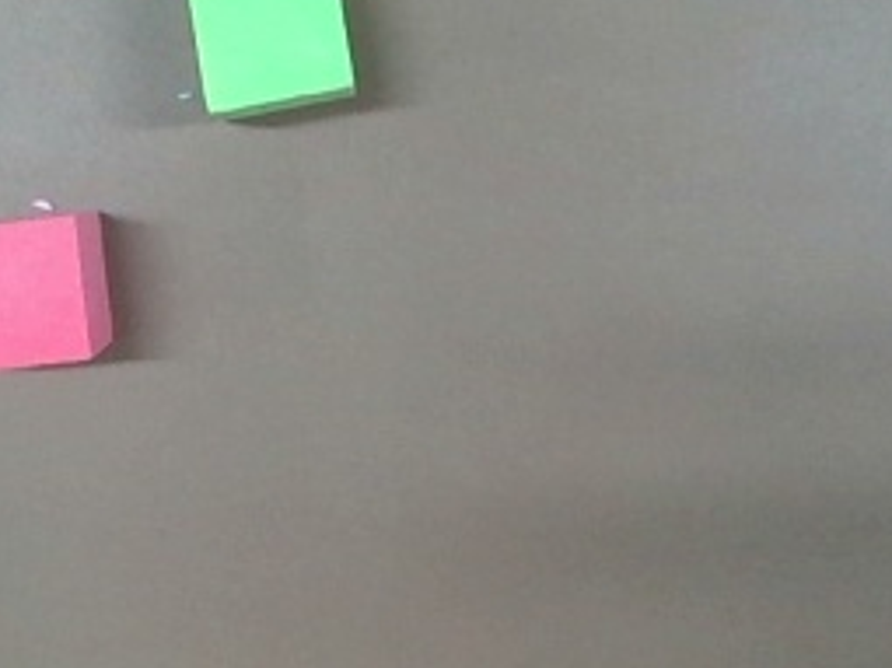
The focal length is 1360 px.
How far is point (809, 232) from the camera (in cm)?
60.6
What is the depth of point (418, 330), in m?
0.61
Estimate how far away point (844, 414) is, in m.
0.62
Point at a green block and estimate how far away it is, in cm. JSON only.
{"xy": [264, 22], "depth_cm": 53.8}
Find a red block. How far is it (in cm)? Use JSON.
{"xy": [19, 288], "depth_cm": 55.4}
